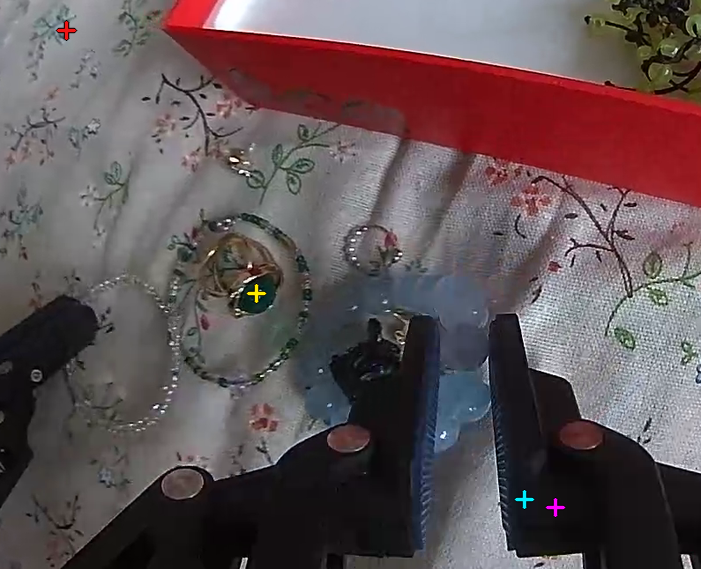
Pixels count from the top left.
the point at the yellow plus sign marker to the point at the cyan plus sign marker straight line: 12.3 cm
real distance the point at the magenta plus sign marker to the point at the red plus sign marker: 33.5 cm
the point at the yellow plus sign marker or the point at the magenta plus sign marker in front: the point at the magenta plus sign marker
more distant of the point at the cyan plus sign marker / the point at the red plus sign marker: the point at the red plus sign marker
